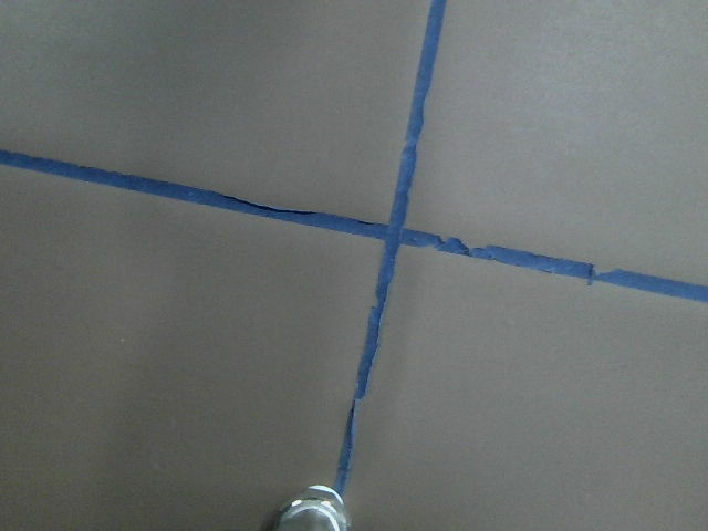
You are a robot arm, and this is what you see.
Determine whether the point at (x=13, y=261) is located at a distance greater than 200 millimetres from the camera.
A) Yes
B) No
A)

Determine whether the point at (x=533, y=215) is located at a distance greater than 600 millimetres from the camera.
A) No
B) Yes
A)

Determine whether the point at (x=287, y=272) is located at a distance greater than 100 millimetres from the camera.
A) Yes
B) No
A)

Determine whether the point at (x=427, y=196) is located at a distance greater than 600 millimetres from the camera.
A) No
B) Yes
A)

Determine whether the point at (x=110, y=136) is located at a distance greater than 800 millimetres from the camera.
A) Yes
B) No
B)

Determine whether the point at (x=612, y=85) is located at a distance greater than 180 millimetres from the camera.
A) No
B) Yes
B)

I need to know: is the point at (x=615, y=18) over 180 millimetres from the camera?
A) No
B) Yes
B)

